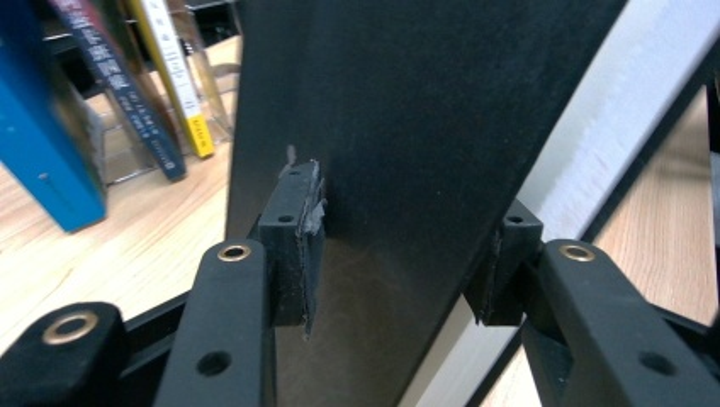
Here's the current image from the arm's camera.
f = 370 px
* **pixel (585,289) range from camera:** 0.062 m.
* **camera range to the dark cover at pixel (408,170):** 0.082 m.
* **pixel (664,328) depth (from camera):** 0.054 m.
* **pixel (68,155) depth:** 0.255 m.
* **pixel (128,146) camera depth:** 0.351 m.
* **farther item, pixel (48,202) vs pixel (281,314):** Pixel (48,202).
* **pixel (472,282) depth from viewpoint:** 0.085 m.
